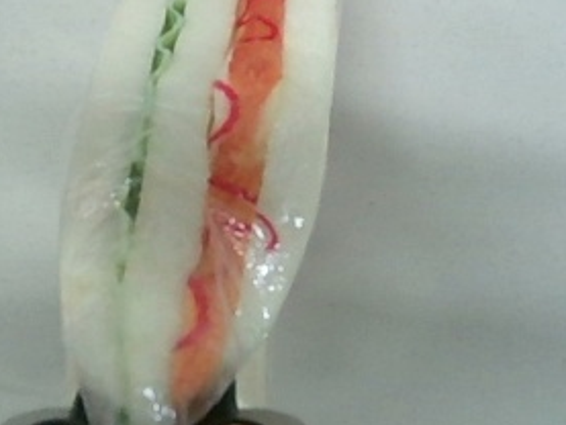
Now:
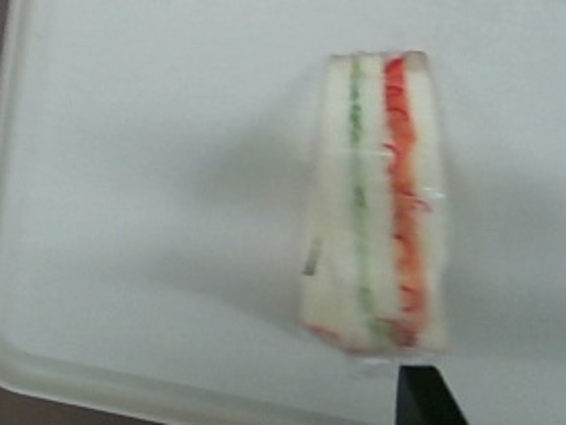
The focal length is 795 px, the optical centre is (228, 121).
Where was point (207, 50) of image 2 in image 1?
out of view
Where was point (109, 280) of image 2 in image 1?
out of view
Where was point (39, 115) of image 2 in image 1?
out of view
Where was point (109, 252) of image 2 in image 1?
out of view
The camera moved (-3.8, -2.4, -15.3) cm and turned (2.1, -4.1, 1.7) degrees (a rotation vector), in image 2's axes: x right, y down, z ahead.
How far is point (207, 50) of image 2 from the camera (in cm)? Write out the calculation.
In image 1: out of view, so can't triangulate
Depth by eye: about 39.6 cm
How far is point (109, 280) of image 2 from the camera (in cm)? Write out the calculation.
In image 1: out of view, so can't triangulate
Depth by eye: about 42.0 cm
